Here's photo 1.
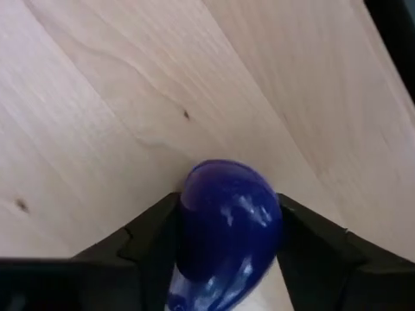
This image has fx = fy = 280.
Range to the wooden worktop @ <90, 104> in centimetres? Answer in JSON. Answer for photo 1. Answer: {"answer_cm": 8.9}
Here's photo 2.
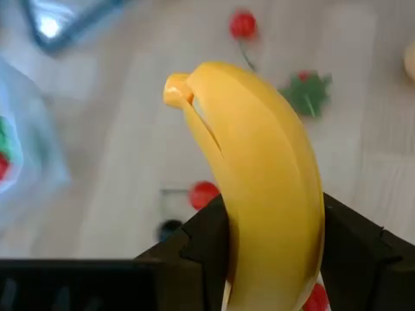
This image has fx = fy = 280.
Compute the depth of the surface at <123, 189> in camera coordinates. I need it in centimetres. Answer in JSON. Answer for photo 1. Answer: {"answer_cm": 9.8}
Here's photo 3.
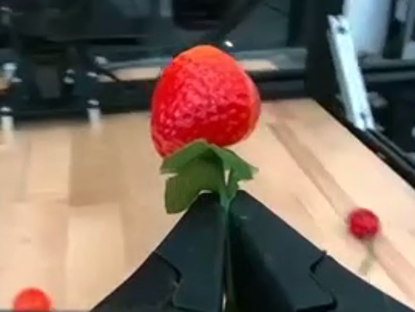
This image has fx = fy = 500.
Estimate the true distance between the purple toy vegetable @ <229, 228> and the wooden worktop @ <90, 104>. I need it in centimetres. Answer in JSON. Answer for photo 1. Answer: {"answer_cm": 5.9}
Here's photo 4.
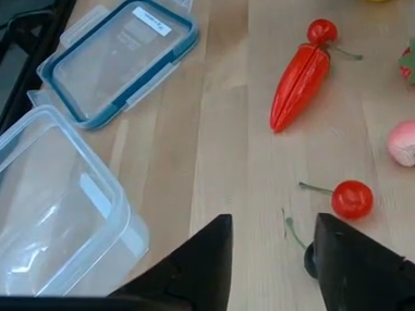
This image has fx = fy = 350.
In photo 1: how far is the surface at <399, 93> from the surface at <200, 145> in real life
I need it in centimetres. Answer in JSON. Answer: {"answer_cm": 7.6}
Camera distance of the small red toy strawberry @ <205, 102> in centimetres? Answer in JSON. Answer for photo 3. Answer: {"answer_cm": 11.3}
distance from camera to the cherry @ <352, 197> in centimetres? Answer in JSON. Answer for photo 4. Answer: {"answer_cm": 20.9}
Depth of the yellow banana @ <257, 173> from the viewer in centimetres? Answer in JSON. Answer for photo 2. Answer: {"answer_cm": 7.1}
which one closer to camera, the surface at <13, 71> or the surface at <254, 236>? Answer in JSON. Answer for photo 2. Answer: {"answer": "surface at <254, 236>"}
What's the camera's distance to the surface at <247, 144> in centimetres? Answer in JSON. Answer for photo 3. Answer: {"answer_cm": 57.5}
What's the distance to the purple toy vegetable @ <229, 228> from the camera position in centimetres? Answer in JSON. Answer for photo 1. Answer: {"answer_cm": 8.0}
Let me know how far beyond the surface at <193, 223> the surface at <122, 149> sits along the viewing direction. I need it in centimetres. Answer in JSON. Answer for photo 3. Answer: {"answer_cm": 47.5}
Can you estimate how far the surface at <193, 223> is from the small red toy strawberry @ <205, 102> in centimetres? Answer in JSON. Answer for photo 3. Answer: {"answer_cm": 3.5}
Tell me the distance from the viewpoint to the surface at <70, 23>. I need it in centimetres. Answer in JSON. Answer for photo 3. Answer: {"answer_cm": 27.2}
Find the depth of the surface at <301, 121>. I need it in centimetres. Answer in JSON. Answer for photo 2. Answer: {"answer_cm": 22.6}
